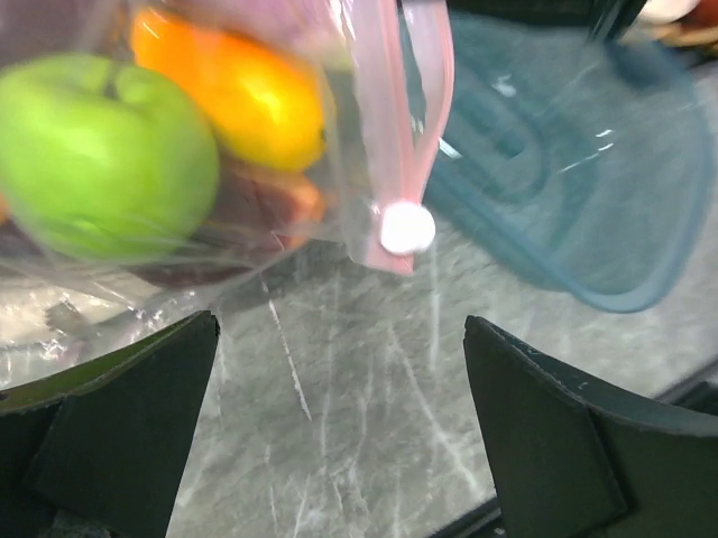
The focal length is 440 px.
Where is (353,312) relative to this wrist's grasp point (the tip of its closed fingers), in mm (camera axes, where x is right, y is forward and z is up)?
(3, 164, -11)

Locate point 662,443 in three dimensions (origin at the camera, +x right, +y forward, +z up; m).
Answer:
(0.037, 0.053, -0.021)

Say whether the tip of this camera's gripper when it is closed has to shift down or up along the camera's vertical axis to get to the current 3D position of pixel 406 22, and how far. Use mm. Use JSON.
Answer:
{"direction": "up", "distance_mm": 105}

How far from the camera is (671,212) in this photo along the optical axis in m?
0.45

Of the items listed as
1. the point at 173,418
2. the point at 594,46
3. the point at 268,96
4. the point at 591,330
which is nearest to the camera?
the point at 173,418

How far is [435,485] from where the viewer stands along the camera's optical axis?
0.31 metres

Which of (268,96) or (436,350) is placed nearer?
(268,96)

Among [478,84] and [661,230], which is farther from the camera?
[661,230]

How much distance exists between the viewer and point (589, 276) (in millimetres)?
395

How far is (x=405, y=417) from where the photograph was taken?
0.31m

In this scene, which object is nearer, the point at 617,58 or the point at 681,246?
the point at 681,246

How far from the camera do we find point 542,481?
8.7cm

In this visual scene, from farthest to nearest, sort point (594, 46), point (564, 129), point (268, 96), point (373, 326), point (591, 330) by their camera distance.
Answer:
point (594, 46) > point (564, 129) > point (591, 330) > point (373, 326) > point (268, 96)

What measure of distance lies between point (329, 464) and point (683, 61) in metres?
0.58

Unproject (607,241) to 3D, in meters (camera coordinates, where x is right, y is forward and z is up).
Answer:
(0.236, 0.410, 0.029)

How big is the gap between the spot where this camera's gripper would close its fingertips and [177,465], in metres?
0.06

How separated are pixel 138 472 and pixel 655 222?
0.50m

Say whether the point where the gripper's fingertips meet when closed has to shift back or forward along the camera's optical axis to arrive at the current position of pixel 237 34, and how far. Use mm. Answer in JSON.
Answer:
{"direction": "forward", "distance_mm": 28}

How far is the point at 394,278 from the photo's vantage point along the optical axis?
328mm

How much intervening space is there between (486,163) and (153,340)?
1.083 feet

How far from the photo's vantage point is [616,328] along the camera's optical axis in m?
0.40

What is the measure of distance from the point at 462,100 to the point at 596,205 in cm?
16.3

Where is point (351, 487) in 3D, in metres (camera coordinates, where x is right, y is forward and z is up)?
(-0.004, 0.291, -0.143)

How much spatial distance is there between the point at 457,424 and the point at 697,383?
0.883 feet

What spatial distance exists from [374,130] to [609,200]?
0.38 meters

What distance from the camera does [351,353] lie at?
0.31 m

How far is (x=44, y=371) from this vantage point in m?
0.24
